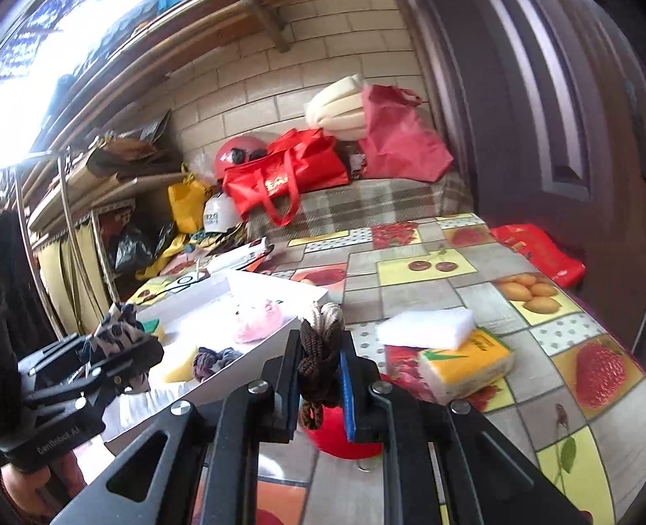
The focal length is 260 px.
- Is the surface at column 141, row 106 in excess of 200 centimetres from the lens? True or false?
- False
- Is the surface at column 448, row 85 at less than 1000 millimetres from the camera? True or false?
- True
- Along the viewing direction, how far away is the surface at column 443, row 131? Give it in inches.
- 30.4 inches
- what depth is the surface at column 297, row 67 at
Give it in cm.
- 91.3 centimetres
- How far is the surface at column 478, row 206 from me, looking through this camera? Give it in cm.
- 67.8 centimetres
